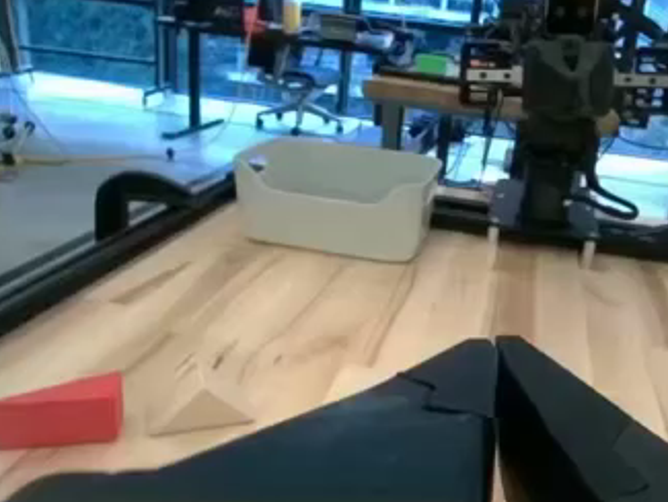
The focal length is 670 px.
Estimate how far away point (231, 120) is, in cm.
431.7
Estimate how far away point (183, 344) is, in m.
0.466
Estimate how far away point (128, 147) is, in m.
3.761
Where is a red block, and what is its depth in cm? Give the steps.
Pixel: (66, 412)
Edges: (54, 388), (62, 445)
Apparent size = √((62 - 54)² + (445 - 388)²) = 58 px
Physical size ≈ 3.1 cm
Depth = focal length × physical size / apparent size = 670 × 3.1 / 58 = 35.8 cm
